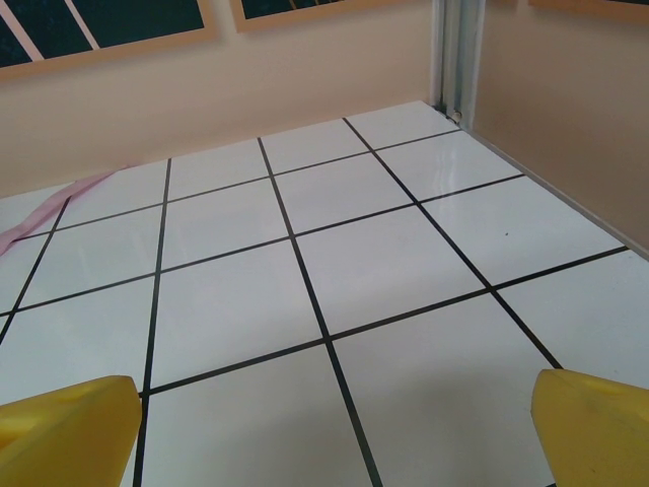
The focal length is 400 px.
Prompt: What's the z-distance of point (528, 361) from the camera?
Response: 19.6 cm

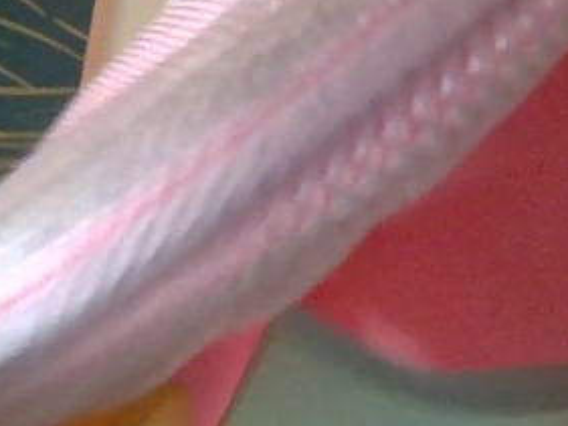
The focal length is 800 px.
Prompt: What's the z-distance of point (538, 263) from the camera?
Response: 11.0 cm

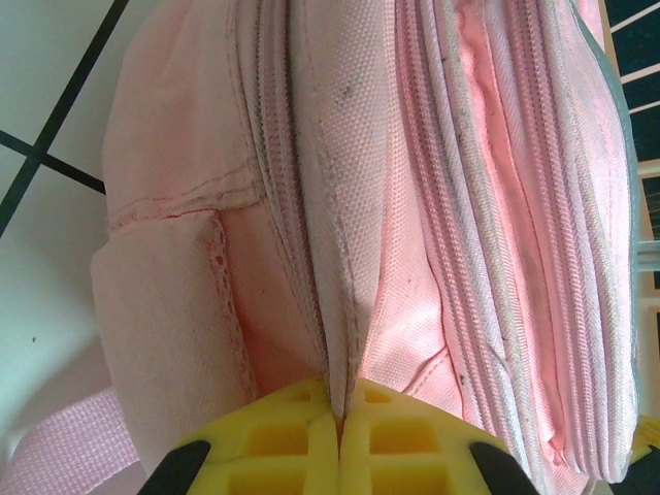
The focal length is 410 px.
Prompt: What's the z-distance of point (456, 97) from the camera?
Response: 8.9 cm

